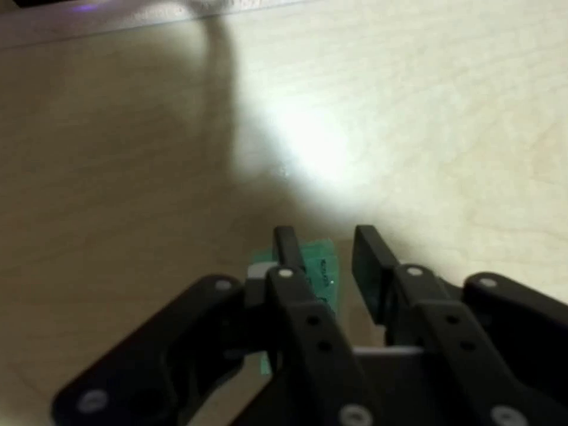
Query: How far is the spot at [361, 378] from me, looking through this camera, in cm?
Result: 7.8 centimeters or so.
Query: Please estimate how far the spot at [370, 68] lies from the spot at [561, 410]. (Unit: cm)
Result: About 15.9 centimeters apart.
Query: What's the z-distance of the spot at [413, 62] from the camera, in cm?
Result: It's 20.6 centimeters away.
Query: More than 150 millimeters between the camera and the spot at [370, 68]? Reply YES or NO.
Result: YES
